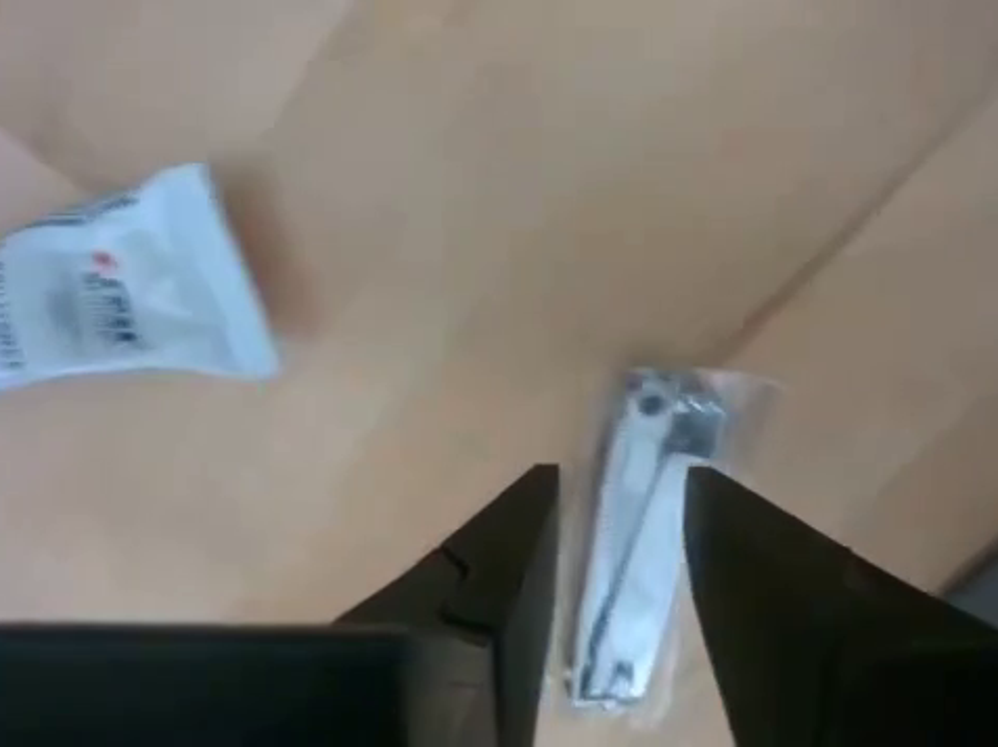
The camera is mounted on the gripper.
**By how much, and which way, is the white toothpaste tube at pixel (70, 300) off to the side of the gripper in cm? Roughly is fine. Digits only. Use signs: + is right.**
-9

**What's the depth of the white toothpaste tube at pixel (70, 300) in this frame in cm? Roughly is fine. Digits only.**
11

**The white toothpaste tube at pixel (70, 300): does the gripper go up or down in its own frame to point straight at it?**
up

